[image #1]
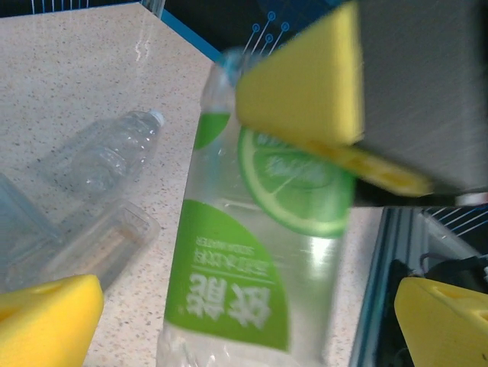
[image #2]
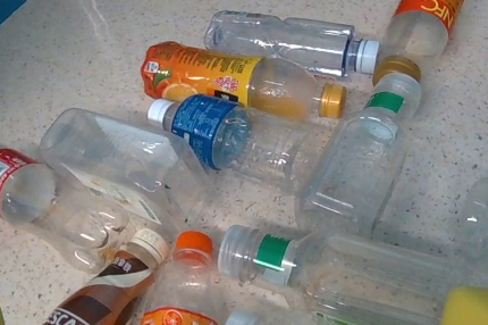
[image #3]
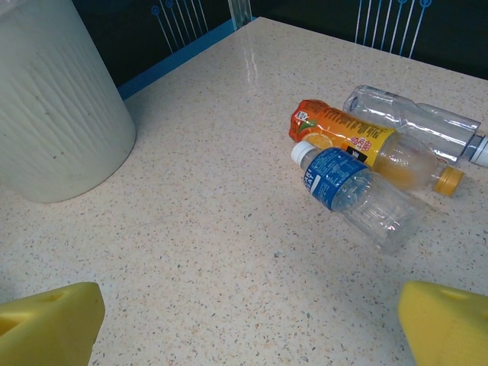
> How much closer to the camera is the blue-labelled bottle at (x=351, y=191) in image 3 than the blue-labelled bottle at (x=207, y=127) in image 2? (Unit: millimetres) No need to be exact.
78 mm
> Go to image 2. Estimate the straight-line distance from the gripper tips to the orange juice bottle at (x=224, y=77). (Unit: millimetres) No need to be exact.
343 mm
